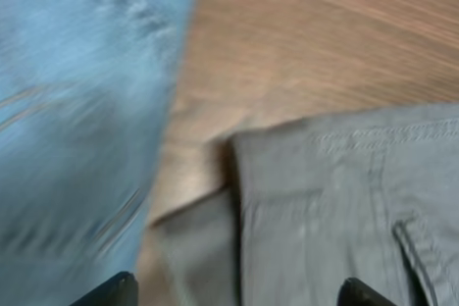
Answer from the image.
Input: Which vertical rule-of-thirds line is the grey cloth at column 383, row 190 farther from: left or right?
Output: left
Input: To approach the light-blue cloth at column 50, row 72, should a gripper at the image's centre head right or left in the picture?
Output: left
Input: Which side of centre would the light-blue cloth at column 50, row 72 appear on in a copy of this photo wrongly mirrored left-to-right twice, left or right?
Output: left
